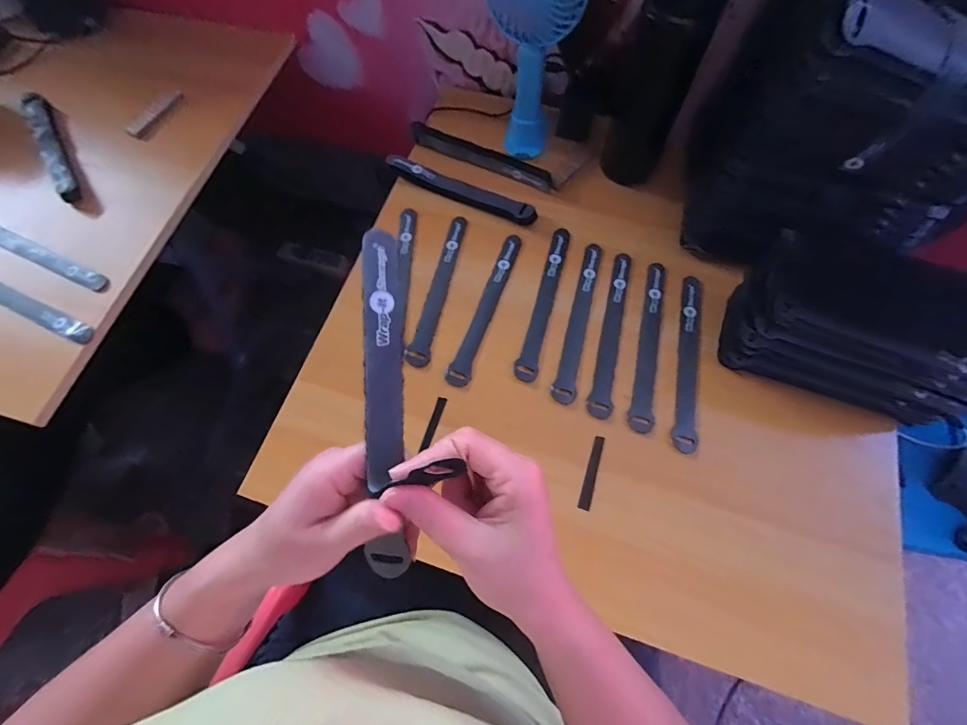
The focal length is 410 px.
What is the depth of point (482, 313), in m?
0.453
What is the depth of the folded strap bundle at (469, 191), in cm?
50.6
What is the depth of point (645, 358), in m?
0.433
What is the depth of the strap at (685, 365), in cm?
42.9
